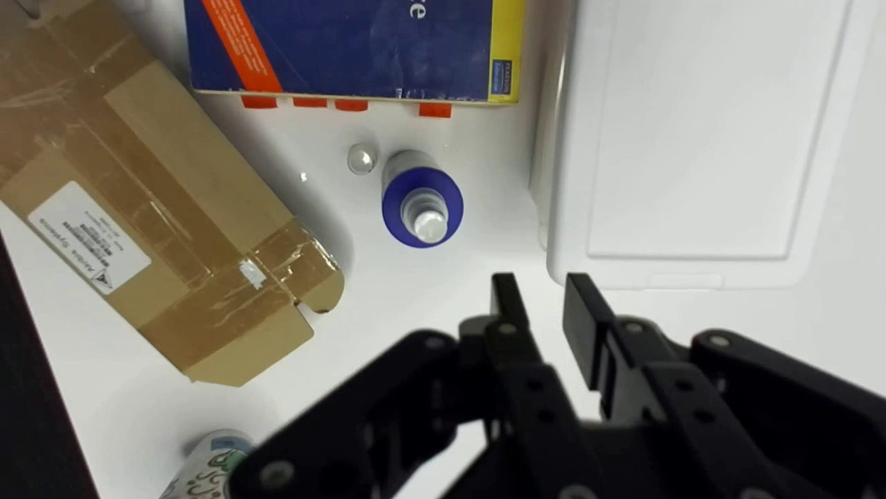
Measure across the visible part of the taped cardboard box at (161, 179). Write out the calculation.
Physical size ≈ 15.0 cm
Edge pixels: (67, 262), (218, 130)
Size in pixels = √((218 - 67)² + (262 - 130)²) = 201 px
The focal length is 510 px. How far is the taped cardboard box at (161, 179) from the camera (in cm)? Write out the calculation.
Distance from the camera = focal length · physical size / size in pixels = 510 · 15.0 / 201 = 38.1 cm
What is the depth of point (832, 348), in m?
0.547
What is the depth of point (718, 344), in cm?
11.8
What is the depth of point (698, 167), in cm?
35.5
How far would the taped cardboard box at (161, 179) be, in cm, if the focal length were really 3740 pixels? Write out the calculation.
Distance from the camera = focal length · physical size / size in pixels = 3740 · 15.0 / 201 = 279.1 cm
